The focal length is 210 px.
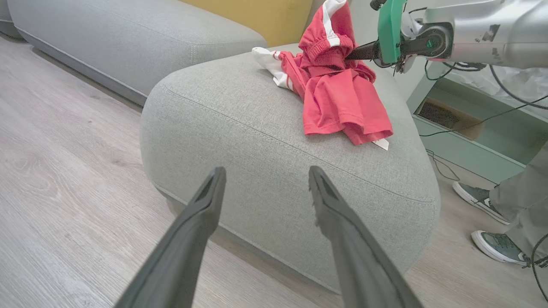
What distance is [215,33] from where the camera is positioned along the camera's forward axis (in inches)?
27.99

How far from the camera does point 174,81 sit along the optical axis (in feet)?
1.258

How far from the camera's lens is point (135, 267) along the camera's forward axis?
419mm

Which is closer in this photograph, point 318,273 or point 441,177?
point 318,273

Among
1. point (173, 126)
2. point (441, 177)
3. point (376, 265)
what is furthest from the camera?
point (441, 177)

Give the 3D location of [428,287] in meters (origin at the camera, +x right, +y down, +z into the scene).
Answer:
(0.434, 0.392, 0.554)

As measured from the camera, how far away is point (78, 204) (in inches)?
19.03

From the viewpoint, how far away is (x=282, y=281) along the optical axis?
477 millimetres

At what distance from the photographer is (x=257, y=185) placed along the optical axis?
1.100 feet

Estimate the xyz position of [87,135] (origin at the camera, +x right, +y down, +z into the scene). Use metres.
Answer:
(-0.598, -0.037, 0.659)

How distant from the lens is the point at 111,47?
706 mm

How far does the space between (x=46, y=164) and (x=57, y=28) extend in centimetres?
64.8

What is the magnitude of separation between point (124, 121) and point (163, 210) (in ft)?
1.405

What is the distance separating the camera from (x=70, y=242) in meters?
0.418

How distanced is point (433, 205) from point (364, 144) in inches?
5.18

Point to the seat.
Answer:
(265, 128)

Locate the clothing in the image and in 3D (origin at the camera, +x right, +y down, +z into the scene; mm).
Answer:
[338,99], at (98, -71, 309)

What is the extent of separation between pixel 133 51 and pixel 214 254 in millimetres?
676

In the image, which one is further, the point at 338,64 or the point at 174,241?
the point at 338,64
